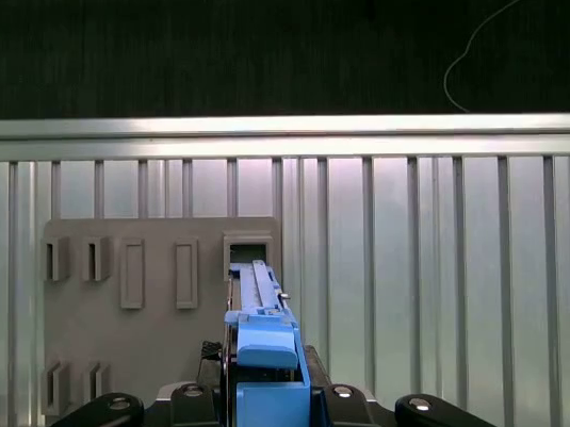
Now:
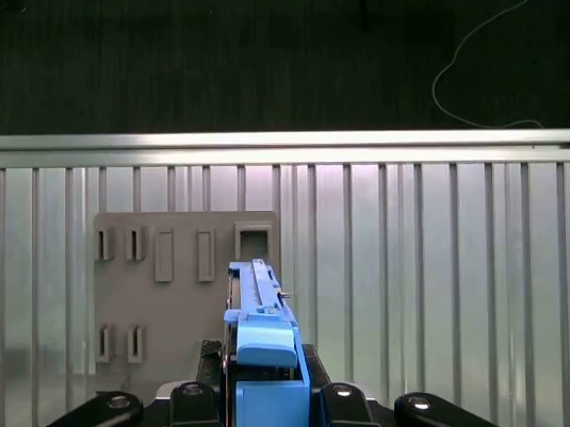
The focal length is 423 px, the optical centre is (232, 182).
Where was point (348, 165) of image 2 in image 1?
[369, 158]
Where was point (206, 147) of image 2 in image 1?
[188, 136]
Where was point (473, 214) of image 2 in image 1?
[528, 221]
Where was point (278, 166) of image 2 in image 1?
[280, 160]
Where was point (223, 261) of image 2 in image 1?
[208, 282]
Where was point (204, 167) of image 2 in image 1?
[184, 161]
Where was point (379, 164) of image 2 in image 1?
[409, 157]
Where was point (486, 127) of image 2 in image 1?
hidden
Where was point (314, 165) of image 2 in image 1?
[326, 159]
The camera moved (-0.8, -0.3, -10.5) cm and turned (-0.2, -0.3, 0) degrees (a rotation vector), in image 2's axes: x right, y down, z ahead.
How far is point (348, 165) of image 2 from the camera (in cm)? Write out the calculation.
Match in image 1: (369, 158)
Lens distortion: small
Without the rotation = (369, 158) rotated by (0.2, 0.3, 0) degrees = (371, 156)
Disparity in x = 371 - 348 = 23 px
Pixels from centre = 371 - 232 = 139 px
Depth = (focal length * move right - pixels from centre * move ahead) / disparity = (423 * (-0.8) - 139 * (-10.5)) / 23 = (-338.4 - (-1459.5)) / 23 = 1121.1 / 23 = 48.7 cm
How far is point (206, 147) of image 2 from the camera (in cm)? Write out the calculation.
Match in image 1: (188, 136)
Lens distortion: small
Without the rotation = (188, 136) rotated by (0.2, 0.3, 0) degrees = (190, 135)
Disparity in x = 190 - 206 = -16 px
Pixels from centre = 190 - 232 = -42 px
Depth = (focal length * move right - pixels from centre * move ahead) / disparity = (423 * (-0.8) - (-42) * (-10.5)) / (-16) = (-338.4 - 441) / (-16) = -779.4 / (-16) = 48.7 cm
